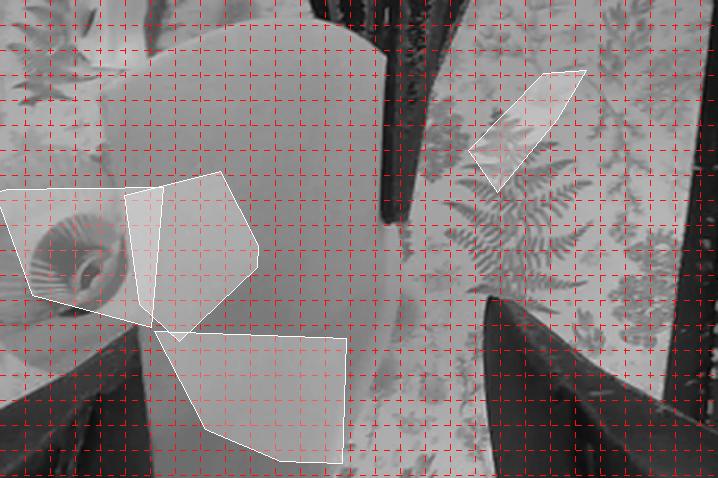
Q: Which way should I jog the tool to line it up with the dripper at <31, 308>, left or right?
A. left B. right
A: A
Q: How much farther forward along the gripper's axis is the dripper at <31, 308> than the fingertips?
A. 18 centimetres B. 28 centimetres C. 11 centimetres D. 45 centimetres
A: A
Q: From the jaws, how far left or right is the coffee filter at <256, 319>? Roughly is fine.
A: left by 1 centimetre
